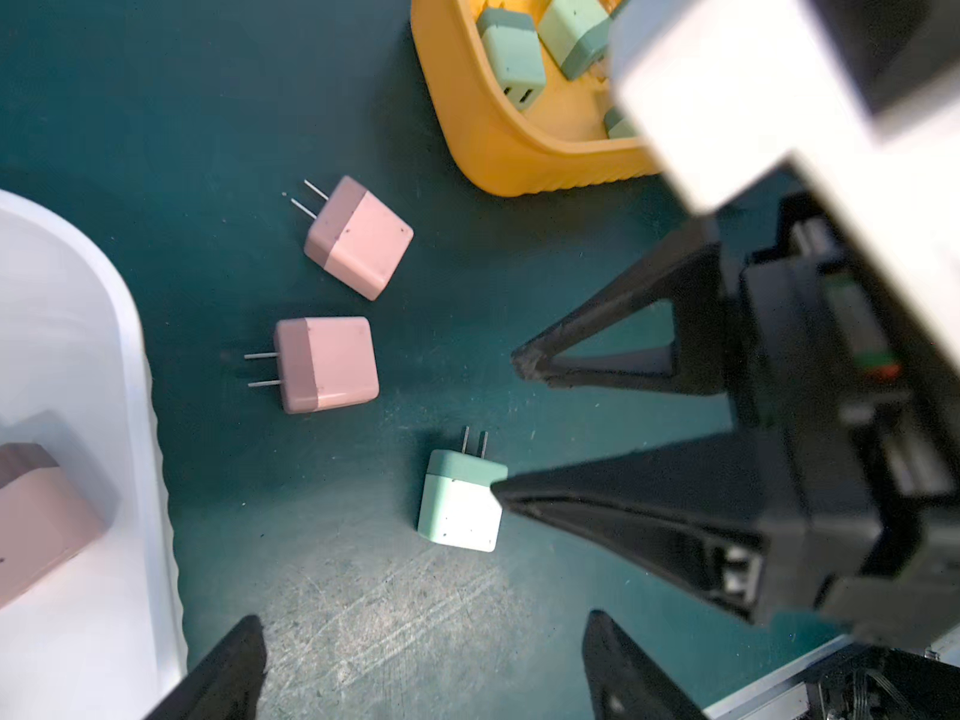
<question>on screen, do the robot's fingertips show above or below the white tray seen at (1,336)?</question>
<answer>below</answer>
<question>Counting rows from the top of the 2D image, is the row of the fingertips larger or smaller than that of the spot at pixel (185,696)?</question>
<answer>smaller</answer>
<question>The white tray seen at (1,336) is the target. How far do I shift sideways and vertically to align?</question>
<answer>17.2cm to the left, 3.0cm up</answer>
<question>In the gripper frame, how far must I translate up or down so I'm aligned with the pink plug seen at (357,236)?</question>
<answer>5.8cm up</answer>
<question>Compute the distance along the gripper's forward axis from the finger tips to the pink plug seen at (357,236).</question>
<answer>approximately 14.9cm</answer>
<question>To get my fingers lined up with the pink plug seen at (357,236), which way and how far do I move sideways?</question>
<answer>3.4cm to the left</answer>
